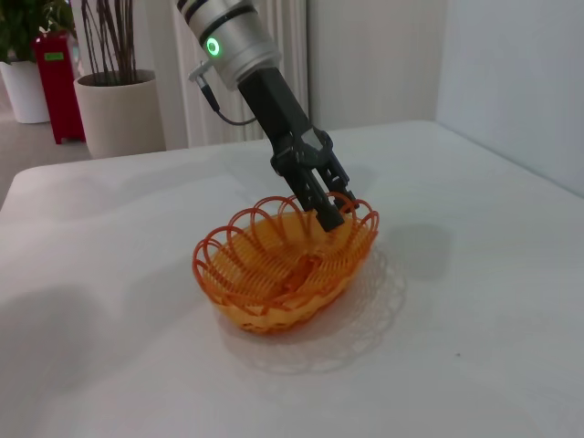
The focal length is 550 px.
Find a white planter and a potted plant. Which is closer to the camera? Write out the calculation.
White planter: at (21, 77), depth ≈ 306.0 cm
Potted plant: at (116, 96), depth ≈ 213.7 cm
Depths: 213.7 < 306.0
Closer: potted plant
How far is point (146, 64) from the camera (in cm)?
228.8
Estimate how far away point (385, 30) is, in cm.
119.5
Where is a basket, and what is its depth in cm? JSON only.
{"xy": [275, 271], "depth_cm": 43.3}
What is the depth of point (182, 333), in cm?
39.7
